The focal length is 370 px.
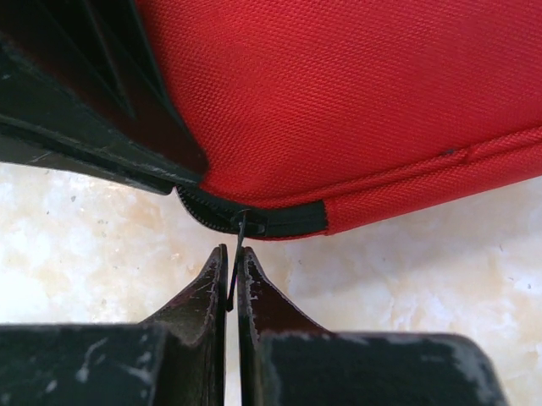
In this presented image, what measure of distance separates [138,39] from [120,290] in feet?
0.517

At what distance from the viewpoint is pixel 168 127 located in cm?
11.8

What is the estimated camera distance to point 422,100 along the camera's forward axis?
0.432ft

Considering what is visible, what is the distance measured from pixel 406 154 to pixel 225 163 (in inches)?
2.58

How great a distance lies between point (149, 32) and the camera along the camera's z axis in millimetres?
128

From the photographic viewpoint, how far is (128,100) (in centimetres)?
10.0

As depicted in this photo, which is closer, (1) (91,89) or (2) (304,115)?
(1) (91,89)

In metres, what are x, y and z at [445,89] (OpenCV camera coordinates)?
(0.060, -0.040, 0.132)

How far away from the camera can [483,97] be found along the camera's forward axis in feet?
0.437

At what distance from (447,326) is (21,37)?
0.252 metres

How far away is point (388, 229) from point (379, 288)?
0.036m

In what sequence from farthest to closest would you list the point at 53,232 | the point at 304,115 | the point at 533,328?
the point at 533,328 > the point at 53,232 > the point at 304,115

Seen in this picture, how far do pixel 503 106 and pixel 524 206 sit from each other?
0.420 feet

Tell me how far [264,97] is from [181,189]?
0.045m

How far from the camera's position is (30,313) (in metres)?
0.213

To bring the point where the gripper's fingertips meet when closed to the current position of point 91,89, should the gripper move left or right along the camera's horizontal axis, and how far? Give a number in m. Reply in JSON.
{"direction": "left", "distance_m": 0.028}

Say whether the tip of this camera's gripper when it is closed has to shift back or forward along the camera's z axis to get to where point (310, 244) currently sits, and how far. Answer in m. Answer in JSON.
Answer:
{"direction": "forward", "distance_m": 0.077}

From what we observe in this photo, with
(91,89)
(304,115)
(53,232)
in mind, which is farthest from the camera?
(53,232)

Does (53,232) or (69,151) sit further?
(53,232)

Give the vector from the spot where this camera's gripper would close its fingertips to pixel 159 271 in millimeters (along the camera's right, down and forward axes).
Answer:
(-53, 20, 71)

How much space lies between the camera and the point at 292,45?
12.9cm

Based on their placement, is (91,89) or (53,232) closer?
(91,89)

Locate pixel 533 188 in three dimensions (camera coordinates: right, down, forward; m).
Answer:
(0.159, -0.009, 0.233)

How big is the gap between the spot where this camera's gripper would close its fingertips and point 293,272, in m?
0.084

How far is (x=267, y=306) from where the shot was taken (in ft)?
0.287

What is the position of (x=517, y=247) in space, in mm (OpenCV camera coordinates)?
(150, 27, 234)

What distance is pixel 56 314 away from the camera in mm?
215
